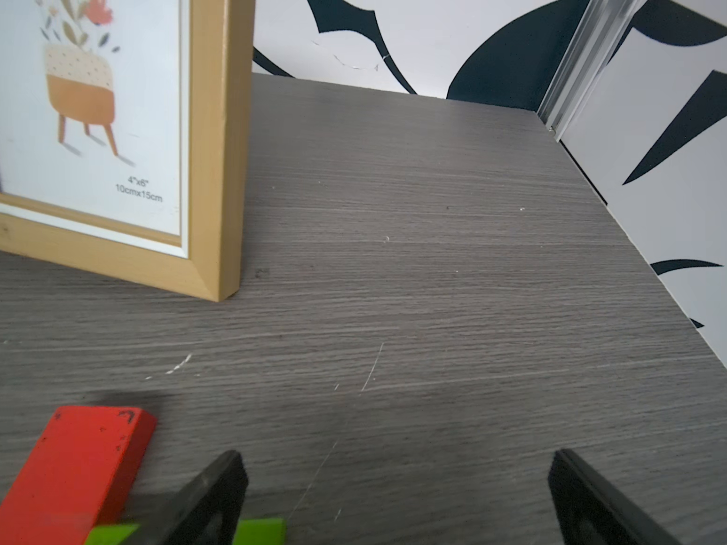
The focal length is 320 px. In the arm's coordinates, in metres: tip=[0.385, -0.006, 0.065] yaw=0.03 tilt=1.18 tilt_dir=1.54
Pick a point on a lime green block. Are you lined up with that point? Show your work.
Lime green block: pixel (258, 541)
Where the gripper would land if it went straight down: (387, 498)
Error right in the picture ≈ -0.046 m
Error up in the picture ≈ -0.015 m
Picture right, in the arm's axes = (cos(yaw), sin(yaw)) = (cos(0.03), sin(0.03)) = (1.000, 0.030)
Picture up, in the arm's axes = (-sin(yaw), cos(yaw)) = (-0.030, 1.000)
Move = error right × picture right + error up × picture up = -0.046 × (1.000, 0.030) + (-0.015) × (-0.030, 1.000) = (-0.046, -0.016) m
Goal = tip + move = (0.385, -0.006) + (-0.046, -0.016) = (0.339, -0.022) m
Distance to move = √((-0.046)² + (-0.016)²) = 0.049 m
Lined up (within 0.02 m)? 0.049 ≥ 0.02, so no
